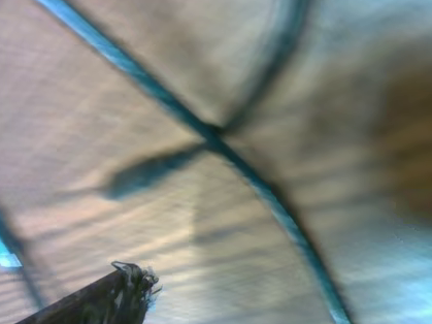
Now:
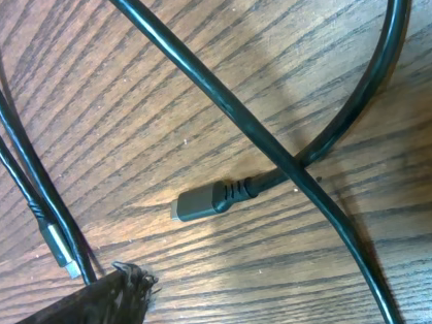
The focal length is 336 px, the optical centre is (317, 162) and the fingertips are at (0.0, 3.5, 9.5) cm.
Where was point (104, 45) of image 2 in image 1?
[10, 17]
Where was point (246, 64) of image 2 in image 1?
[170, 35]
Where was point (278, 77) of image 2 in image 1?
[201, 46]
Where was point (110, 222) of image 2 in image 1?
[41, 209]
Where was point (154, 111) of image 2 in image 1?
[73, 88]
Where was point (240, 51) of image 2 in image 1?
[164, 21]
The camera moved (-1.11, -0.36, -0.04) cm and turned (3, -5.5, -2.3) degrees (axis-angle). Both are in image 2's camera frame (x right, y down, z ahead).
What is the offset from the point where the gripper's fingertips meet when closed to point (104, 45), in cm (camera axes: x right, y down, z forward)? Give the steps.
Same point in image 1: (10, 17)
Lens distortion: small
With the camera's turn undone = (10, 17) rotated by (-3, 5.5, 2.3) degrees = (75, 37)
Disparity in x = 75 - 104 = -29 px
Pixels from centre = 75 - 317 = -242 px
Depth = (focal length * move right - pixels from centre * move ahead) / disparity = (336 * (-1.11) - (-242) * (-0.04)) / (-29) = (-372.96 - 9.68) / (-29) = -382.64 / (-29) = 13.2 cm
Right of the camera = (x - centre x) * depth / focal length = (104 - 317) * 13.2 / 336 = -8.4 cm
Down from the camera = (y - centre y) * depth / focal length = (45 - 162) * 13.2 / 336 = -4.6 cm
From the fingertips = (right, down, depth) - fingertips = (-8.4, -4.6, 13.2) - (0.0, 3.5, 9.5) = (-8.4, -8.1, 3.7) cm
Between the fingers? no
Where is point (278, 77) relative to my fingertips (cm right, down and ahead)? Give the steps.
Same point in image 1: (201, 46)
Lens distortion: small
With the camera's turn undone = (201, 46) rotated by (-3, 5.5, 2.3) degrees = (242, 64)
Disparity in x = 242 - 278 = -36 px
Pixels from centre = 242 - 317 = -75 px
Depth = (focal length * move right - pixels from centre * move ahead) / disparity = (336 * (-1.11) - (-75) * (-0.04)) / (-36) = (-372.96 - 3) / (-36) = -375.96 / (-36) = 10.4 cm
Right of the camera = (x - centre x) * depth / focal length = (278 - 317) * 10.4 / 336 = -1.2 cm
Down from the camera = (y - centre y) * depth / focal length = (77 - 162) * 10.4 / 336 = -2.6 cm
From the fingertips = (right, down, depth) - fingertips = (-1.2, -2.6, 10.4) - (0.0, 3.5, 9.5) = (-1.2, -6.1, 0.9) cm
Between the fingers? no
